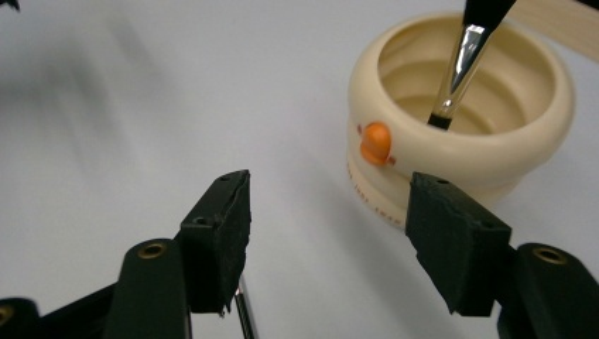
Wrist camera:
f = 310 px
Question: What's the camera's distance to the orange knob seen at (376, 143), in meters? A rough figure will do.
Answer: The orange knob seen at (376, 143) lies at roughly 0.14 m from the camera.

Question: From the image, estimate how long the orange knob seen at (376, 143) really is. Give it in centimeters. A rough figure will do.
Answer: Measured end to end, the orange knob seen at (376, 143) is approximately 2 cm.

